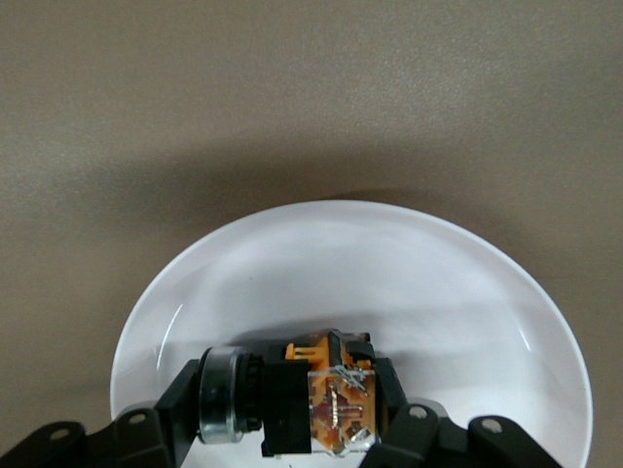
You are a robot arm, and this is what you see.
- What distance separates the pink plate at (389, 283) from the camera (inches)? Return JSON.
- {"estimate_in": 5.8}
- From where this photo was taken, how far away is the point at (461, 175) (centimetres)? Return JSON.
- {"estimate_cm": 13.9}
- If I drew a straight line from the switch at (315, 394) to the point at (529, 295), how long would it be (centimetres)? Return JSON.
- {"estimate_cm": 8.7}
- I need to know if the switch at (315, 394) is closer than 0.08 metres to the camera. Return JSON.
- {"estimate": false}
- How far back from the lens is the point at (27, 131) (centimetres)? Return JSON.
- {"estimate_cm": 14.6}
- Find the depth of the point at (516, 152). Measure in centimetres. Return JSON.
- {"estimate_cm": 13.6}
